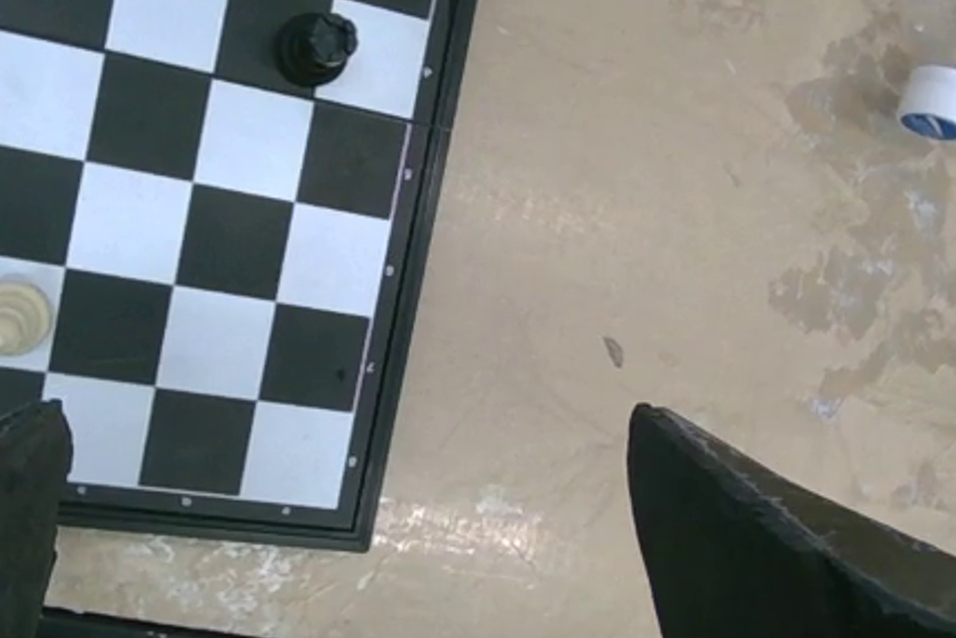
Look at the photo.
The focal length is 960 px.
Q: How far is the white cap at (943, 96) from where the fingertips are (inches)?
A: 13.4 in
